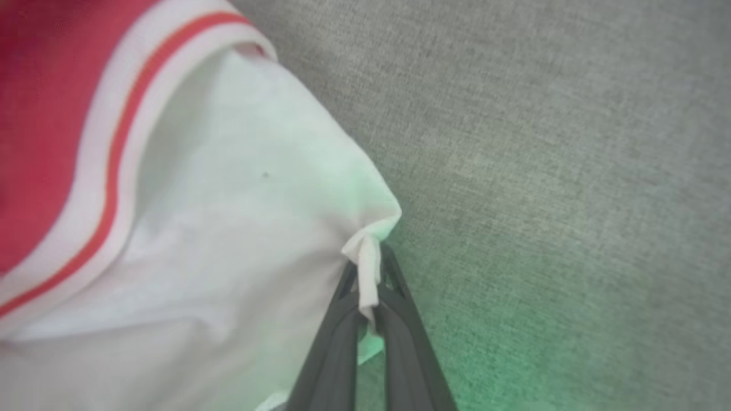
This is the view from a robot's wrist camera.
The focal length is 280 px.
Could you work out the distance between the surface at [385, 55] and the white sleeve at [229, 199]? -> Approximately 7.3 cm.
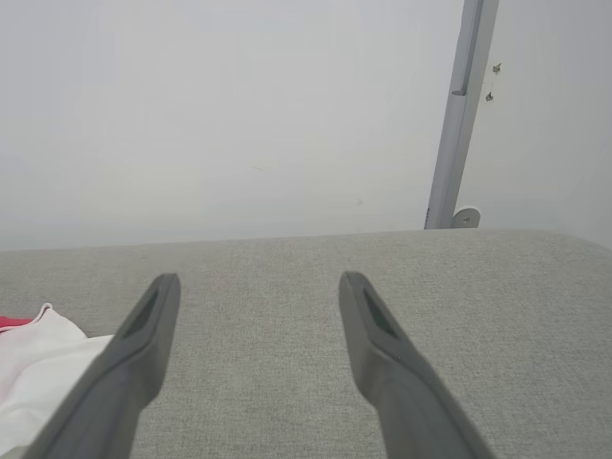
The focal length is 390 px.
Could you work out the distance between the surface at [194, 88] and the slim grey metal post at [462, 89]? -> Approximately 38.2 cm.
